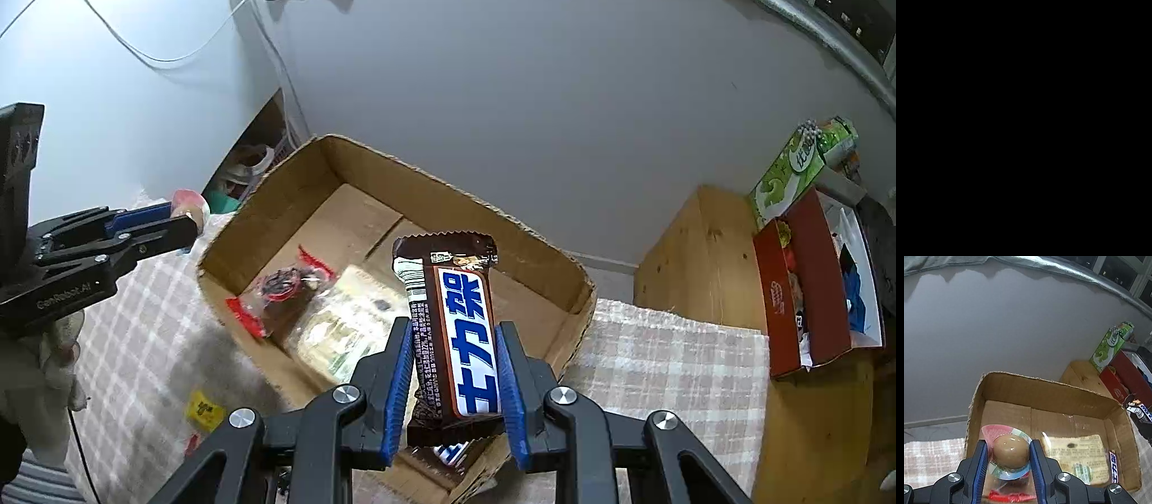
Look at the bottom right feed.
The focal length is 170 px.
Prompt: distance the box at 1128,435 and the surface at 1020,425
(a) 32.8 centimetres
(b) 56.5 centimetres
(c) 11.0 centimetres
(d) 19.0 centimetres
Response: (d) 19.0 centimetres

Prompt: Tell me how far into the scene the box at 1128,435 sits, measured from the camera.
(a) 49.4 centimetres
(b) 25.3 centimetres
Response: (b) 25.3 centimetres

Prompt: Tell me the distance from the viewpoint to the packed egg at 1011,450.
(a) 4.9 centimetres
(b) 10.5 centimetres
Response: (b) 10.5 centimetres

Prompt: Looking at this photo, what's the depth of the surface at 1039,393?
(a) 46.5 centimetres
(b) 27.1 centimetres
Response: (b) 27.1 centimetres

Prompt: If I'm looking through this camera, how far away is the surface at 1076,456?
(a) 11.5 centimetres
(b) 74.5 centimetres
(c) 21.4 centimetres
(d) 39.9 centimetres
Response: (c) 21.4 centimetres

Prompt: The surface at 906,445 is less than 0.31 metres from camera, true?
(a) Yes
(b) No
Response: (a) Yes

